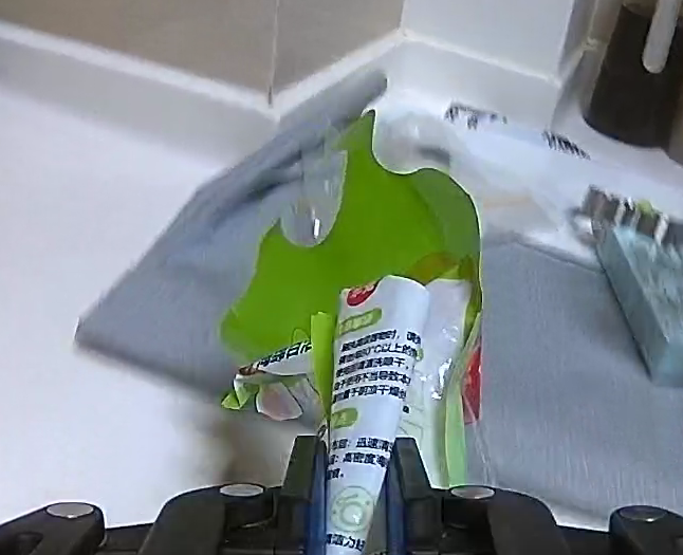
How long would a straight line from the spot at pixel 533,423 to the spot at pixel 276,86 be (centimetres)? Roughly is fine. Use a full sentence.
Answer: The actual distance between the spot at pixel 533,423 and the spot at pixel 276,86 is close to 29cm.
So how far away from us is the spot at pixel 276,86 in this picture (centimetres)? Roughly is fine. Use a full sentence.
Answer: The distance from the camera to the spot at pixel 276,86 is 51cm.
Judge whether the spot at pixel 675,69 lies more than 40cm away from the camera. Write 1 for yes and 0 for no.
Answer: 1
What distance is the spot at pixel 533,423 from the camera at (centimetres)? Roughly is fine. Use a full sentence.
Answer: The spot at pixel 533,423 has a depth from the camera of 34cm.
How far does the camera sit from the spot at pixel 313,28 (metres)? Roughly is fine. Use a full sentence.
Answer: The spot at pixel 313,28 lies at roughly 0.53m from the camera.
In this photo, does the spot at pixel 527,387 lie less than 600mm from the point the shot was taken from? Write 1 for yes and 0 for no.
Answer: 1
